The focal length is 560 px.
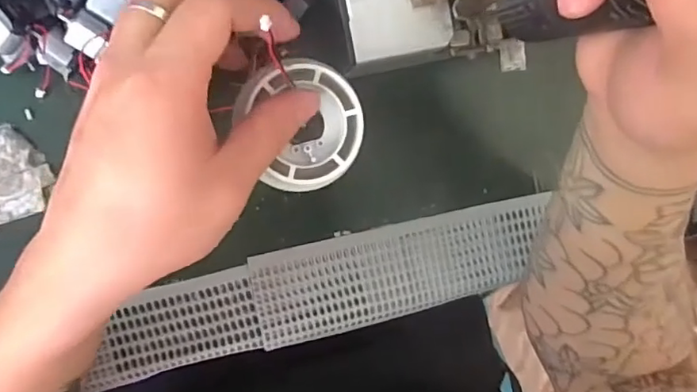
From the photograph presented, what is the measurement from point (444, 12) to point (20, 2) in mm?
206

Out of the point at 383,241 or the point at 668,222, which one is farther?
the point at 383,241

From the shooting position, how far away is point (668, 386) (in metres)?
0.312

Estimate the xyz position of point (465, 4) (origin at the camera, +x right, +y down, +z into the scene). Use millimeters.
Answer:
(52, -86, 253)

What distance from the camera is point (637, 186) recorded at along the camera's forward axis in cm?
22.7

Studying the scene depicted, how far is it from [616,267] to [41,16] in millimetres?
314

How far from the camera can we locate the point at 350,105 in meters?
0.258

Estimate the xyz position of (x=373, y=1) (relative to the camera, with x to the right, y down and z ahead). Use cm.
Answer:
(1.1, -8.9, 25.9)

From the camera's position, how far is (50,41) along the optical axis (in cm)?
27.8

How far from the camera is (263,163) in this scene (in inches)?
9.06

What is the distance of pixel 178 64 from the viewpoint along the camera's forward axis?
198mm

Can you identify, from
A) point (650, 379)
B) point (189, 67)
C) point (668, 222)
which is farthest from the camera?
point (650, 379)

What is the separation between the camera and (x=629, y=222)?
246mm

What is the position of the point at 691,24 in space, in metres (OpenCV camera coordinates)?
(0.078, -0.039, 0.129)

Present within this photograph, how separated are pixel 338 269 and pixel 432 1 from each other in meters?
0.168

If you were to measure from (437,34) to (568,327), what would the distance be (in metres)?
0.178

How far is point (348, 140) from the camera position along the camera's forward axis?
26.0 centimetres

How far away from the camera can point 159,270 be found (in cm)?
21.2

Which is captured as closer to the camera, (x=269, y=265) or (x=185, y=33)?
(x=185, y=33)

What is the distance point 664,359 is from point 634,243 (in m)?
0.107

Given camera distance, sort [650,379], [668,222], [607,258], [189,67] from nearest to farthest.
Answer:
1. [189,67]
2. [668,222]
3. [607,258]
4. [650,379]

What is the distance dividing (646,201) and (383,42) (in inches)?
5.27

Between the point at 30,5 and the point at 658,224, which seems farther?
the point at 30,5
